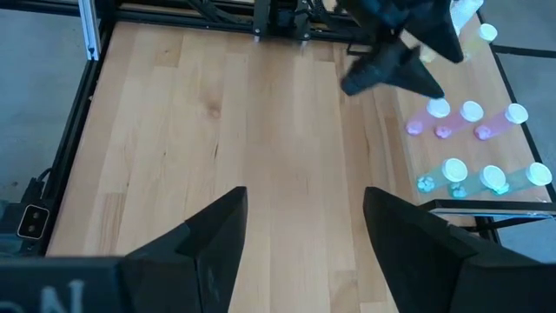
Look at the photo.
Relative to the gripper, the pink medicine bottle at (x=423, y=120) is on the right.
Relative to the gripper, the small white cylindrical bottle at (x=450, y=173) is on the right.
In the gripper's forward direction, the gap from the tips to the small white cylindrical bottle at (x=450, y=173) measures 19.0 cm.
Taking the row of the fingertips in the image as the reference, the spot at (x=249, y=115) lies above it.
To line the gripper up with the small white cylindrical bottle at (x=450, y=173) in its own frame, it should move 18.3 cm to the right and 7.5 cm down.
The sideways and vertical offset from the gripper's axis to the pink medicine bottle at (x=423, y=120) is 18.4 cm to the right and 3.4 cm down.
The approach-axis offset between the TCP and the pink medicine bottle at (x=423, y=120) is 27.1 cm.
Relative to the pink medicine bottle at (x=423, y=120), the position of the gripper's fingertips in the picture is lower.
